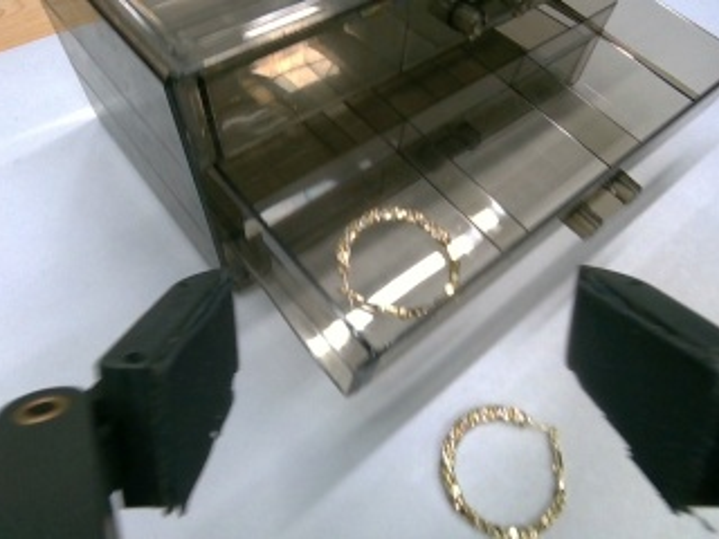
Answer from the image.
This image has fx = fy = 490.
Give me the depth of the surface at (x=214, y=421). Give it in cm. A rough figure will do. 8 cm
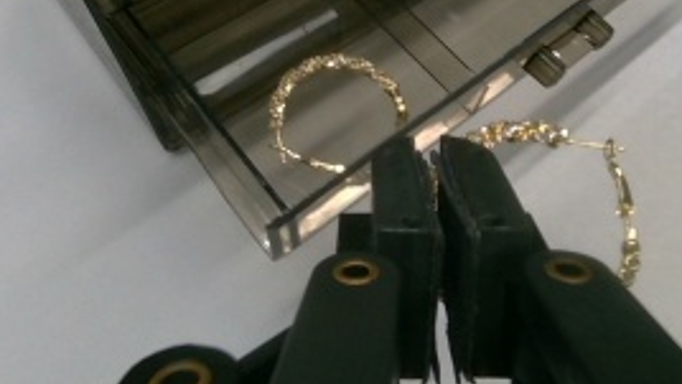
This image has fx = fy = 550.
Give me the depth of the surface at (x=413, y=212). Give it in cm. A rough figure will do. 8 cm
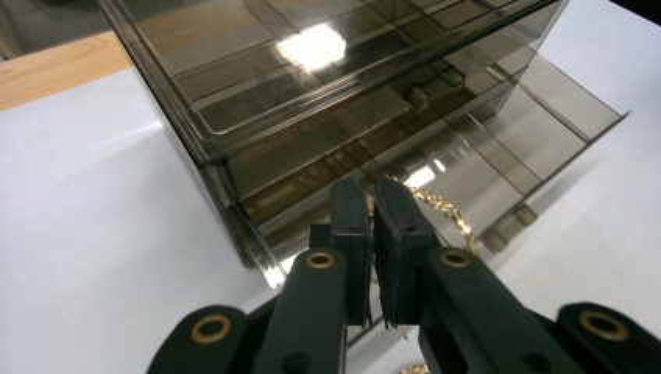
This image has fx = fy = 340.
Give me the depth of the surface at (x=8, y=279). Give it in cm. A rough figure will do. 19 cm
